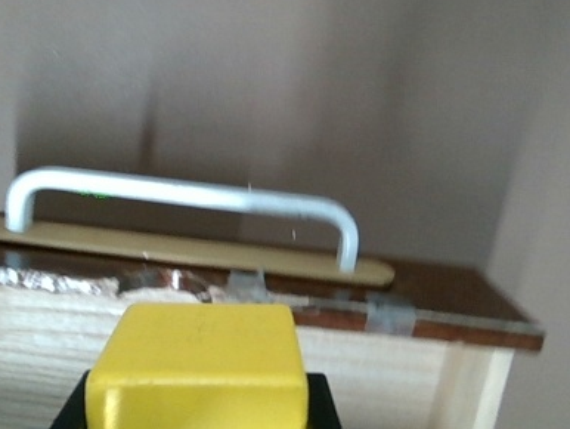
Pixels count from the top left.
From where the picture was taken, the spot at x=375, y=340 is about 32 cm away.
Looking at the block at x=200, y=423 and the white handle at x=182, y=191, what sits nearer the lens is the block.
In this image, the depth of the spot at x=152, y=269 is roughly 25 cm.
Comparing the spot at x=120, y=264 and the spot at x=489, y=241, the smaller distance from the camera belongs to the spot at x=120, y=264.
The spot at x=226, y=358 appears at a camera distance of 15 cm.
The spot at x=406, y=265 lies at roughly 31 cm from the camera.
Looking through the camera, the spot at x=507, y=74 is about 40 cm away.
